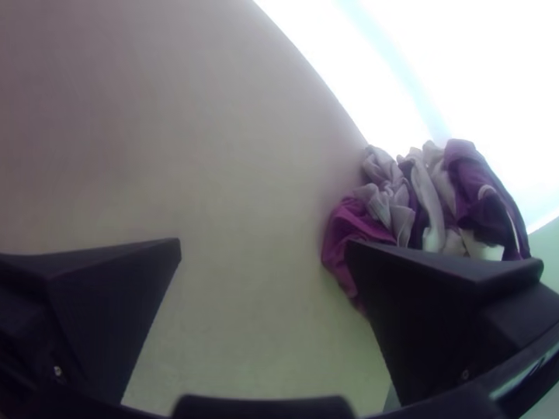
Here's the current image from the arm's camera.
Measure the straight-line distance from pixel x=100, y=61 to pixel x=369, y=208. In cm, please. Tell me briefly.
Just about 26.2 cm.
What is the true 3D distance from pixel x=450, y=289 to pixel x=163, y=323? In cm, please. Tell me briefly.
roughly 12.5 cm
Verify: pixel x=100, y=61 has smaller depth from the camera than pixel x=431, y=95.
yes
